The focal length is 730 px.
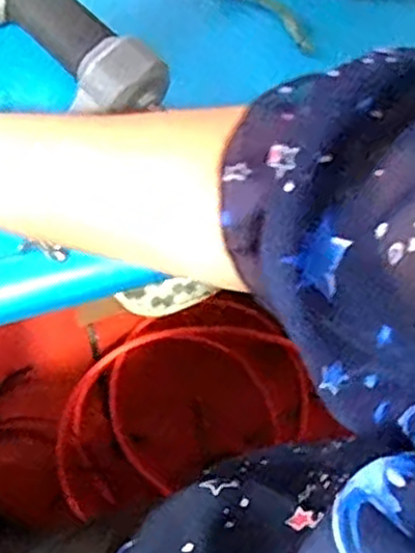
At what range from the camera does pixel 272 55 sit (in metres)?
0.534

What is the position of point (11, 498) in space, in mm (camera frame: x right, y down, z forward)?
(-246, 279, 910)

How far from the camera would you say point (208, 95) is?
54.3 centimetres

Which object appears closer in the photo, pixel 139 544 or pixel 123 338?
pixel 139 544

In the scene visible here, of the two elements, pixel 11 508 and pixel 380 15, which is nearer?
pixel 380 15

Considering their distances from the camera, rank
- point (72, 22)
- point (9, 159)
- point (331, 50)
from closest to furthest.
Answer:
point (9, 159)
point (72, 22)
point (331, 50)

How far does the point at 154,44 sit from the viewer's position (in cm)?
55.3

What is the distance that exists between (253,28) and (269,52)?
0.90 inches

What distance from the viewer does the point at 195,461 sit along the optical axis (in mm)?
947

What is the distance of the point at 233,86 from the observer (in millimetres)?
540

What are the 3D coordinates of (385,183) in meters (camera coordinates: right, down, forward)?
(0.066, -0.035, 0.281)

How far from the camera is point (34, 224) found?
35.2cm

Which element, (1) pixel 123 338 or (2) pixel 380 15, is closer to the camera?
(2) pixel 380 15

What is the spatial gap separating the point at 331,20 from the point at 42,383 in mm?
600

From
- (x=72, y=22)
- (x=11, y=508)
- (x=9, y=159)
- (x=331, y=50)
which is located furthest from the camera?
(x=11, y=508)

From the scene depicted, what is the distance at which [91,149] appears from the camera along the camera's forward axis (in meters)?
0.341

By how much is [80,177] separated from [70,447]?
0.598m

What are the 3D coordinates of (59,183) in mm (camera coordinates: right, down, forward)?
(-70, -44, 345)

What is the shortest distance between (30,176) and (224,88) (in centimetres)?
23.8

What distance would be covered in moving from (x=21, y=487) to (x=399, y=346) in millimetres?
764

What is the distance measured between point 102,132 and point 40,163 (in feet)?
0.107

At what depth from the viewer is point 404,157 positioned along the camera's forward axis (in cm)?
28.4

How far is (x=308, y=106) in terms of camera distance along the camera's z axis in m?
0.307
